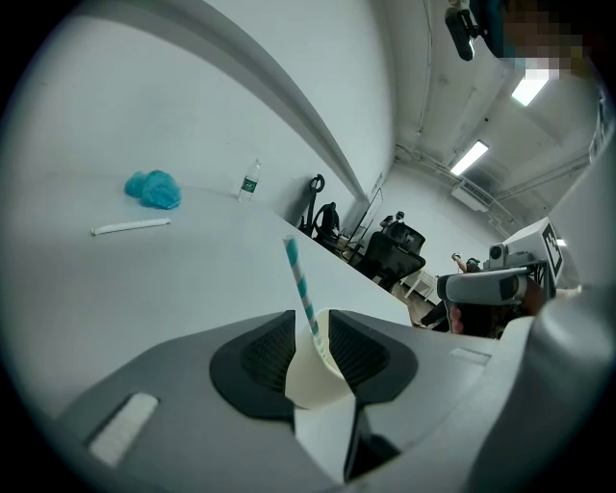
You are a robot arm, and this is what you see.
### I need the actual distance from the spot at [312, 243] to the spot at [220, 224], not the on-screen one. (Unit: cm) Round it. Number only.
37

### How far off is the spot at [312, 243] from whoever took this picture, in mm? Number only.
626

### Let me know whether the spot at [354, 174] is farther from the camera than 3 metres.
no

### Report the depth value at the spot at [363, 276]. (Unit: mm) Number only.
553

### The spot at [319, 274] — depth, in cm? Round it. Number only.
40

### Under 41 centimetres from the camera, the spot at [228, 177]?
no

